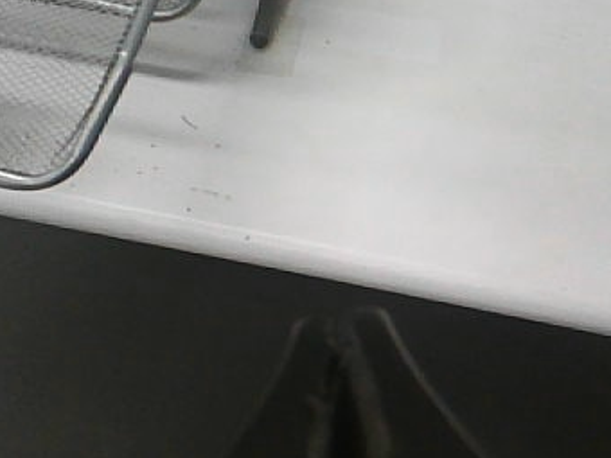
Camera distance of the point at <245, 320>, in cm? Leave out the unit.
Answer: 114.6
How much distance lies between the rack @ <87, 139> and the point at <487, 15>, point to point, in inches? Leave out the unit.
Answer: 9.7
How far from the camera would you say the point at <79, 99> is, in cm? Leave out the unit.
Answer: 45.6
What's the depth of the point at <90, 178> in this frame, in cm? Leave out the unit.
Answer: 43.5
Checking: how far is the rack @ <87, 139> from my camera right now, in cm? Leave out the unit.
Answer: 33.8
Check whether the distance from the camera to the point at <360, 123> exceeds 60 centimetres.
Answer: No
